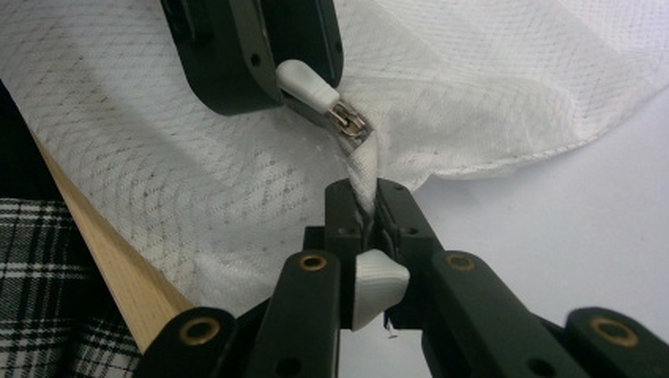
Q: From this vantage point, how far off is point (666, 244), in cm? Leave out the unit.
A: 18.6
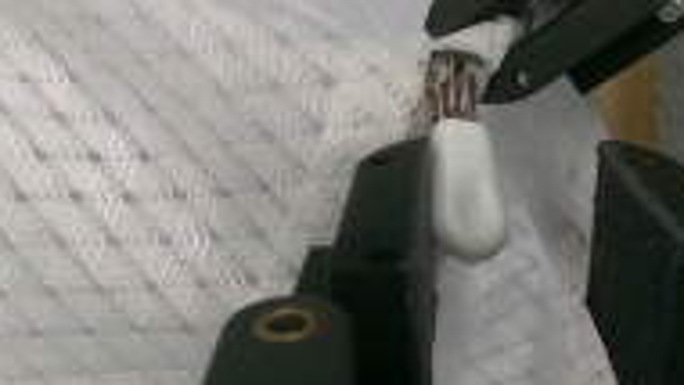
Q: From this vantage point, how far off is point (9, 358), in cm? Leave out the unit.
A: 13.7
